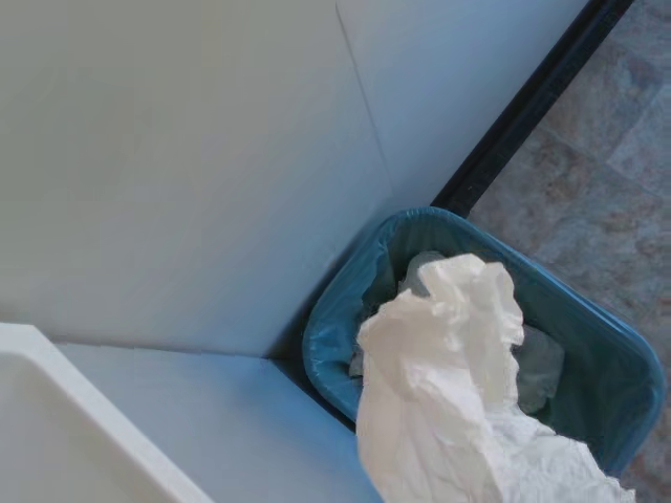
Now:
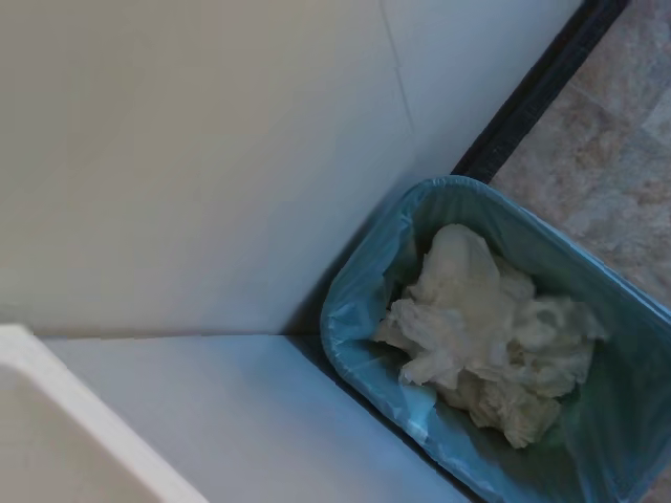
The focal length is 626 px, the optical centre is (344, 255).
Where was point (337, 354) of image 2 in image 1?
[317, 374]
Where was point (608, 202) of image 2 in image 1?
[577, 233]
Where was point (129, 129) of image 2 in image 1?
[134, 159]
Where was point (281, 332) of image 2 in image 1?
[267, 356]
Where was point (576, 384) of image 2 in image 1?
[546, 399]
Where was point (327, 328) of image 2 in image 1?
[309, 349]
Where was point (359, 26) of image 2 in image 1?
[327, 76]
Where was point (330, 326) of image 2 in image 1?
[312, 347]
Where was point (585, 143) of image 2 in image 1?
[554, 178]
